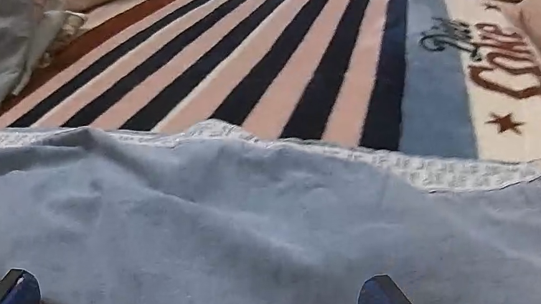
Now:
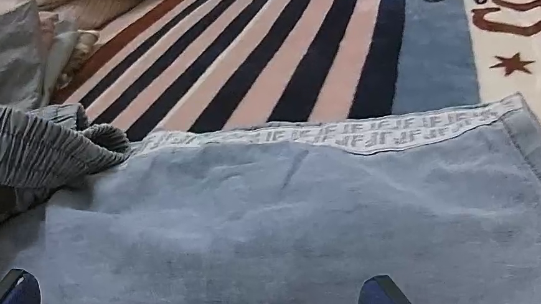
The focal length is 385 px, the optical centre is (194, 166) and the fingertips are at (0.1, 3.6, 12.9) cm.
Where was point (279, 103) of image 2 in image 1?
[289, 123]
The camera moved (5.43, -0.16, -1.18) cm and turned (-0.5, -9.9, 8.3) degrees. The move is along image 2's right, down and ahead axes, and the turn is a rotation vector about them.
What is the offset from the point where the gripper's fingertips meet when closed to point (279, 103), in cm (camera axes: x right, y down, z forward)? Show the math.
Same point in image 1: (289, 123)
Lens distortion: small
Without the rotation = (289, 123) rotated by (0.5, 9.9, -8.3) degrees = (355, 98)
Shift in x = 355 - 279 = 76 px
Pixels from centre = 355 - 194 = 161 px
Depth = (focal length * move right - pixels from centre * move ahead) / shift = (385 * 5.43 - 161 * (-1.18)) / 76 = (2090.55 - (-189.98)) / 76 = 2280.53 / 76 = 30.0 cm
Right of the camera: about 6.8 cm
Down from the camera: about -5.0 cm
Offset = (right, down, depth) - fingertips = (6.8, -5.0, 30.0) - (0.1, 3.6, 12.9) = (6.7, -8.6, 17.1) cm
If I closed now, would that point be between the fingertips? no
